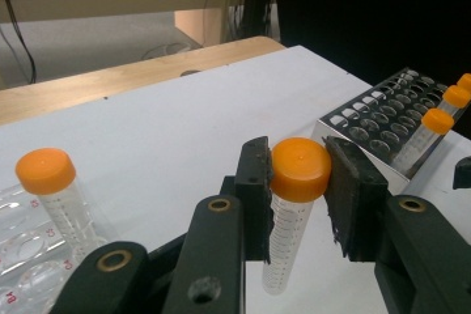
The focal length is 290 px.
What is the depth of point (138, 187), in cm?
27.3
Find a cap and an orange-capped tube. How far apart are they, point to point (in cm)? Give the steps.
Cap: pixel (436, 121), depth ≈ 21.9 cm
Orange-capped tube: pixel (301, 164), depth ≈ 9.5 cm
Difference across the image ≈ 12.3 cm
Depth difference = 21.9 − 9.5 = 12.4 cm
Distance = √(difference across the image² + depth difference²) = √(12.3² + 12.4²) = 17.5 cm
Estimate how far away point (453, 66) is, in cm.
89.6
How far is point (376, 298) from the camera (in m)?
0.239
